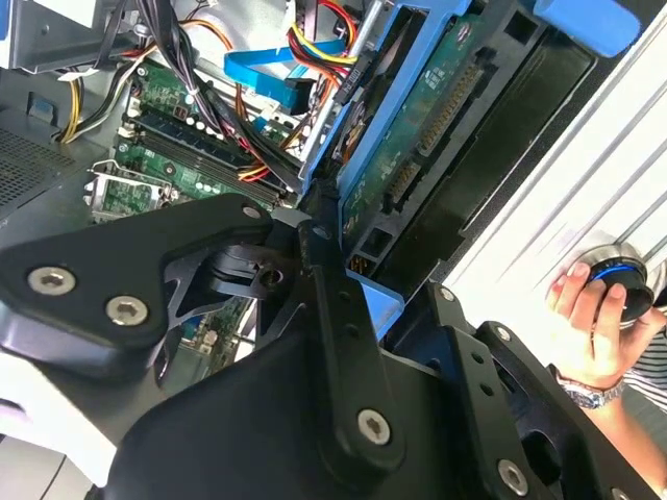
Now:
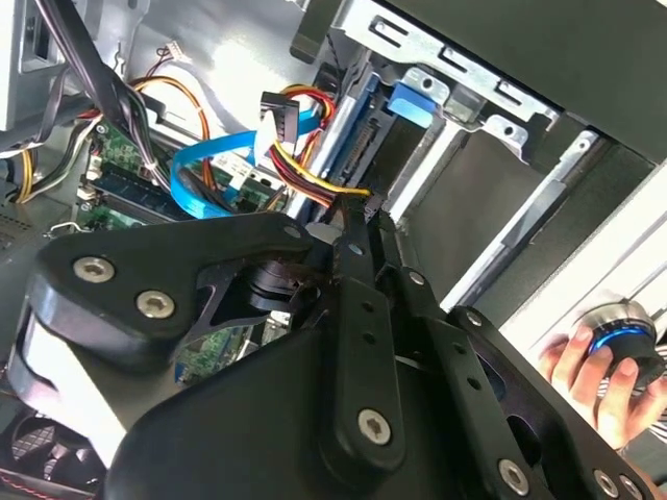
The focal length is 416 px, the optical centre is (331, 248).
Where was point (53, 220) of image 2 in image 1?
[94, 159]
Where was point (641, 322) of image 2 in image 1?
[633, 260]
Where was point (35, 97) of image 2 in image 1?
[96, 25]
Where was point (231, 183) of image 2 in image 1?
[261, 115]
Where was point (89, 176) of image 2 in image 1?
[130, 114]
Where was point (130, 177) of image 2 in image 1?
[166, 117]
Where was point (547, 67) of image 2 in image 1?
out of view
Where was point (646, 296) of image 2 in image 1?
[638, 237]
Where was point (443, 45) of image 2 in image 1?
out of view
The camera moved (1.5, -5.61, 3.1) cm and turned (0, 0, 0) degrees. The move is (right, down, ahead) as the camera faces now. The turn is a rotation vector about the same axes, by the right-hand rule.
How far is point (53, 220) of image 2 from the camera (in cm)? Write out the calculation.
Same point in image 1: (94, 159)
Lens distortion: small
Without the rotation = (94, 159) rotated by (0, 0, 0) degrees = (94, 159)
Disparity in y = 159 - 220 = -61 px
Pixels from centre = 159 - 248 = -89 px
Depth = (focal length * move down - pixels from centre * move ahead) / disparity = (416 * (-5.61) - (-89) * 3.1) / (-61) = (-2333.76 - (-275.9)) / (-61) = -2057.86 / (-61) = 33.7 cm
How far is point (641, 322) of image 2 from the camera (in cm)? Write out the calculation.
Same point in image 1: (633, 260)
Lens distortion: small
Without the rotation = (633, 260) rotated by (0, 0, 0) degrees = (633, 260)
Disparity in y = 260 - 322 = -62 px
Pixels from centre = 260 - 248 = 12 px
Depth = (focal length * move down - pixels from centre * move ahead) / disparity = (416 * (-5.61) - 12 * 3.1) / (-62) = (-2333.76 - 37.2) / (-62) = -2370.96 / (-62) = 38.2 cm
